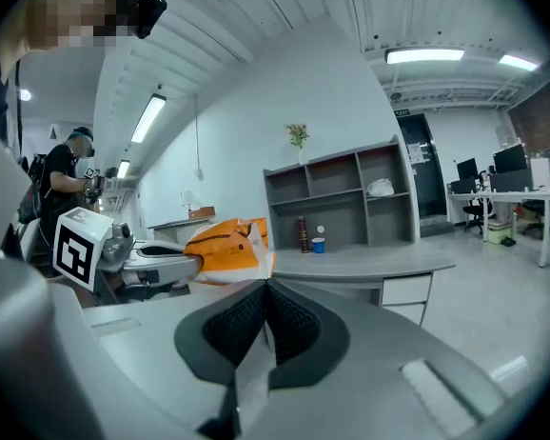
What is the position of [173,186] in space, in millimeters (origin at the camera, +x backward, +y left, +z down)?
(-1870, 1542, -503)

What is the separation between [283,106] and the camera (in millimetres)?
963

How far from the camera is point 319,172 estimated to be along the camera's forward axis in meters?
0.929

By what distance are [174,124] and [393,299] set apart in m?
3.076

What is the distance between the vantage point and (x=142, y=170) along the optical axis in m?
2.732

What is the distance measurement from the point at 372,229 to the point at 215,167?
1.509m

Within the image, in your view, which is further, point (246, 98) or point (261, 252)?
point (246, 98)

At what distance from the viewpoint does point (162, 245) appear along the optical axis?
18.8 centimetres

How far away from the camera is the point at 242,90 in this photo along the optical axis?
44.02 inches

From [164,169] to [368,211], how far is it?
2.892 meters

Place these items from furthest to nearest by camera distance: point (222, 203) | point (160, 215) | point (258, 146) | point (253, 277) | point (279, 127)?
point (160, 215)
point (222, 203)
point (258, 146)
point (279, 127)
point (253, 277)

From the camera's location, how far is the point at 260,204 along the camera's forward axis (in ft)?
3.907

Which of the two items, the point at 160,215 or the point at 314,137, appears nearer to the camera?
the point at 314,137

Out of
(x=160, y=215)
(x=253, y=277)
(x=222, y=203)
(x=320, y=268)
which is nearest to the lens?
(x=253, y=277)

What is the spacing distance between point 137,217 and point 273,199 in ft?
13.774

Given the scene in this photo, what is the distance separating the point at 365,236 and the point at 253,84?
1627 mm

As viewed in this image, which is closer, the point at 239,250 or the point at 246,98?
the point at 239,250

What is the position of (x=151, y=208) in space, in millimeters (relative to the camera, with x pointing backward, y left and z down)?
(-2488, 2634, -227)

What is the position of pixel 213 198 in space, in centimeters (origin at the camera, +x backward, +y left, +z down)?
(-146.1, 66.2, -22.8)

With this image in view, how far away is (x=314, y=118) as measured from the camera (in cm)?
87.4

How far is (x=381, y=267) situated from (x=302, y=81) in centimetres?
134.5

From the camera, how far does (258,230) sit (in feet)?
0.525

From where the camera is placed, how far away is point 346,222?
0.887 meters
